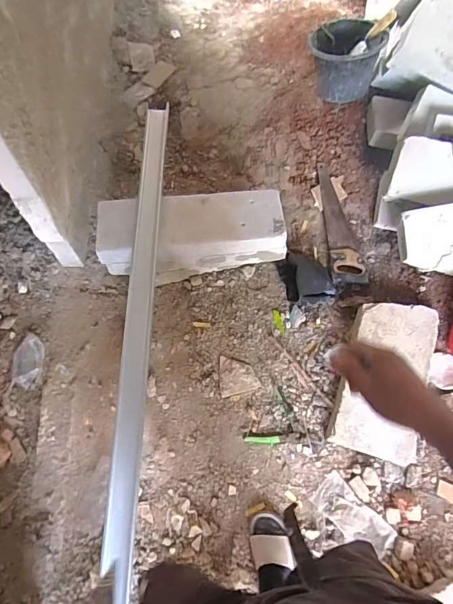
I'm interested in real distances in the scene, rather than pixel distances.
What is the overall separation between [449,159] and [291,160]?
570 mm

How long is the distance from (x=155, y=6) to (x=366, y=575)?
253.7 cm

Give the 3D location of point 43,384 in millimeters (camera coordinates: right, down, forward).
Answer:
(-579, 262, 1295)

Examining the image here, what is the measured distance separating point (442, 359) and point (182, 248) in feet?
3.006

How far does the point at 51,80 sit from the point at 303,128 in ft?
3.016

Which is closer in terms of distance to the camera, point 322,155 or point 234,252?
point 234,252

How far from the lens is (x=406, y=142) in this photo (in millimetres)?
1305

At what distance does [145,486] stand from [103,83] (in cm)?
164.1

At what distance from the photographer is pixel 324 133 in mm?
1590

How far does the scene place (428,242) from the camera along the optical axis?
128.2 cm

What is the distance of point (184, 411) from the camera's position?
4.194 feet

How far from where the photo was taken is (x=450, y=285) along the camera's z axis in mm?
1369

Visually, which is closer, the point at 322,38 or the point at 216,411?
the point at 216,411

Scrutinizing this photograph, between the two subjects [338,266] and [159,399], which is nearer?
[159,399]

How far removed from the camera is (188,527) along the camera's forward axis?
1154mm

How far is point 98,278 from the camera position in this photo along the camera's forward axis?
1422 millimetres

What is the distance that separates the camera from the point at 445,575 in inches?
44.18

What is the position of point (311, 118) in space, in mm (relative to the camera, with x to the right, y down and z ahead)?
(336, -726, 1617)

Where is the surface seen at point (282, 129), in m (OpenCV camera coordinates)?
(0.228, -0.698, 1.652)

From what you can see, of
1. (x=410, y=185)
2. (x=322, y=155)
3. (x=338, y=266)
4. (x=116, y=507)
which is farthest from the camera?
(x=322, y=155)

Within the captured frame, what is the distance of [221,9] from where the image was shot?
213.9 centimetres

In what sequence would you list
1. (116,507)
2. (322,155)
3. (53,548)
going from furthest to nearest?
(322,155) > (53,548) > (116,507)

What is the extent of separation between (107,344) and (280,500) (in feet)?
2.353
